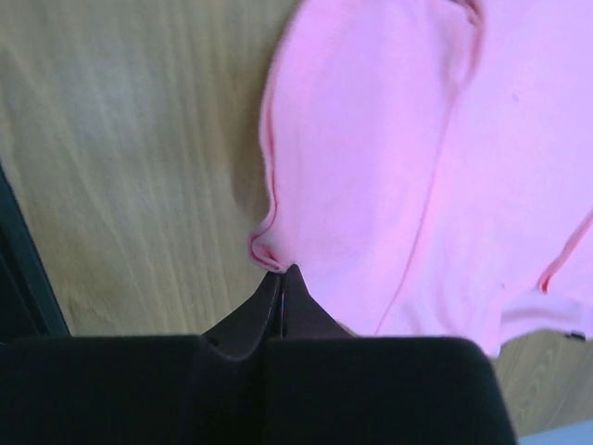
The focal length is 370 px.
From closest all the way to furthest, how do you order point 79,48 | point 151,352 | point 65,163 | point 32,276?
point 151,352, point 79,48, point 65,163, point 32,276

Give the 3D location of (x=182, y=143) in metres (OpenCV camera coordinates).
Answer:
(-0.058, -0.041, 0.184)

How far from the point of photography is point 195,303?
23.5cm

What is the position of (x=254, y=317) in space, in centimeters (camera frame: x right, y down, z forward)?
(-1.1, 2.3, 9.1)

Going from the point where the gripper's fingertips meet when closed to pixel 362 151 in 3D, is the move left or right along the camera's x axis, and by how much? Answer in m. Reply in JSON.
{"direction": "right", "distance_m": 0.041}

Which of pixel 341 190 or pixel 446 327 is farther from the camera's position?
pixel 446 327

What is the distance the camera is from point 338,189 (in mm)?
215

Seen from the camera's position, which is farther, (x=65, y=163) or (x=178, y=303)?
(x=178, y=303)

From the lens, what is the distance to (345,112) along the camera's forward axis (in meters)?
0.194

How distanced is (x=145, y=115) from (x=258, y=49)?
6.2 cm

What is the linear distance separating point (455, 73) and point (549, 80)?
0.206 feet

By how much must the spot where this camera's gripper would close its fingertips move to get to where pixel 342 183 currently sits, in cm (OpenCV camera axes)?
(3.1, -4.4, 6.4)

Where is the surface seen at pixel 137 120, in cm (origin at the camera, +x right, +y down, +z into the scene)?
(-7.7, -5.0, 17.4)

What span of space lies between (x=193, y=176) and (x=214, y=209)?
0.89 inches

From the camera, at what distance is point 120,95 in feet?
0.547

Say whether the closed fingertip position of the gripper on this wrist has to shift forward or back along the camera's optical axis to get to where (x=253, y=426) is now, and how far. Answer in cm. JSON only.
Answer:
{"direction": "back", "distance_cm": 8.8}

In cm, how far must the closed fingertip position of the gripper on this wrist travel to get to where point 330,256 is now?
9.2

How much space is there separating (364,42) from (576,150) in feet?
0.555

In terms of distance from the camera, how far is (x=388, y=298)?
0.266m

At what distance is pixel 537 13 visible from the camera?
7.47 inches

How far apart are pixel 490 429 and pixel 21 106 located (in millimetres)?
202

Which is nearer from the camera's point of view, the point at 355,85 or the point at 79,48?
the point at 79,48

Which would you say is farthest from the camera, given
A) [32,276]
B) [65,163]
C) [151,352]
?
[32,276]

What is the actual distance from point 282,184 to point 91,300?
5.28 inches

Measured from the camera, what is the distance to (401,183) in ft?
0.730

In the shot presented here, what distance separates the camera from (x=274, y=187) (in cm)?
20.2

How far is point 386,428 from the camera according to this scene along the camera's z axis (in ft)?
0.095
